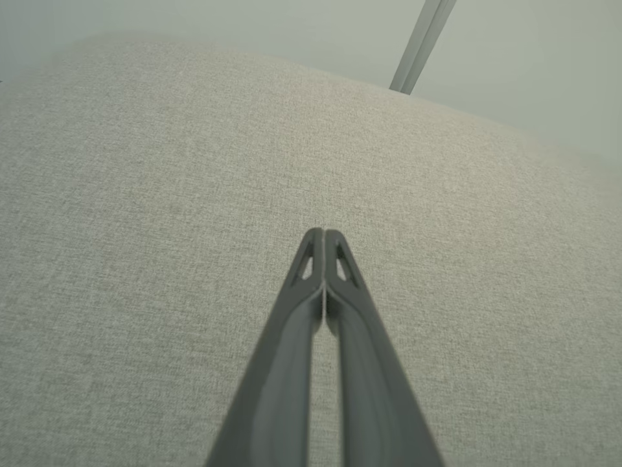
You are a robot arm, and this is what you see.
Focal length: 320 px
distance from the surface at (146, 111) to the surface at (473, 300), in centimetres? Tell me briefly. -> The surface at (146, 111) and the surface at (473, 300) are 29.3 cm apart.
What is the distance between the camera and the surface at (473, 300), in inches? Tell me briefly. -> The surface at (473, 300) sits 8.5 in from the camera.
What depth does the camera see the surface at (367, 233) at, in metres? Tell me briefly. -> The camera sees the surface at (367, 233) at a depth of 0.227 m.
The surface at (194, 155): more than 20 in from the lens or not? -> no
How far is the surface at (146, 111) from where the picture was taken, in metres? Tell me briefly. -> The surface at (146, 111) appears at a camera distance of 0.258 m.
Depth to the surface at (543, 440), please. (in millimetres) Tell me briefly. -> In this image, the depth of the surface at (543, 440) is roughly 181 mm.
